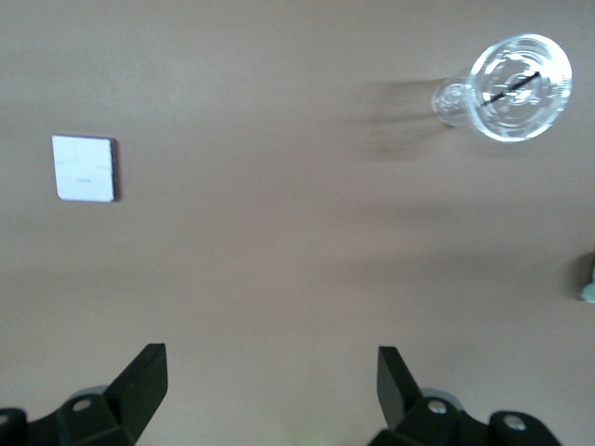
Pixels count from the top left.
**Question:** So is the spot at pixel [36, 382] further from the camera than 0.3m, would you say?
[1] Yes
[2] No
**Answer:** 1

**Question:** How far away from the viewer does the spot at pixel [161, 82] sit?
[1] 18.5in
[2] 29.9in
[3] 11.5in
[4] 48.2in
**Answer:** 1

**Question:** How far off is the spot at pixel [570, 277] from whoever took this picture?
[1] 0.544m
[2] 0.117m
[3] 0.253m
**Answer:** 1

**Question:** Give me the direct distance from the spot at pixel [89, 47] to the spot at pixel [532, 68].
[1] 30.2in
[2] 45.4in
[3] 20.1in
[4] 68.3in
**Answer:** 3

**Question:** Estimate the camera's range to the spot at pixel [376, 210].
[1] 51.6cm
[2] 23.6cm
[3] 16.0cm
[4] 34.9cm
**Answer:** 1

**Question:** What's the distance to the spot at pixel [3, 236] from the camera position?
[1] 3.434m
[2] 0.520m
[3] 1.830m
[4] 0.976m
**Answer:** 2

